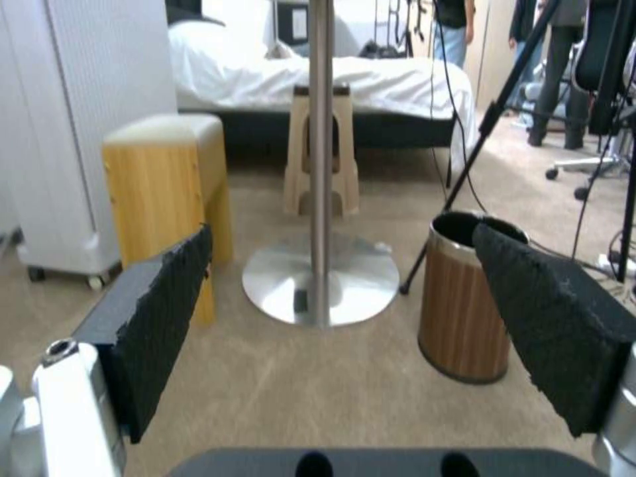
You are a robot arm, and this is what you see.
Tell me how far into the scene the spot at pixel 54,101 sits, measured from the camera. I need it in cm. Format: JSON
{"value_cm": 95.2}
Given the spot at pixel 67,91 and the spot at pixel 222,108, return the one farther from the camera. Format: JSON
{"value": "spot at pixel 222,108"}
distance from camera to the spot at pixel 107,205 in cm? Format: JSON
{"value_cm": 110.5}
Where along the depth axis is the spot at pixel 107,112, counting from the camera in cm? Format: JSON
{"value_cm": 110.7}
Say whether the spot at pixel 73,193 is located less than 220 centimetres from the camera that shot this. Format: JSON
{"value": true}
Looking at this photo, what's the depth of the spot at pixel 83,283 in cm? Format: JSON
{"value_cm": 111.3}
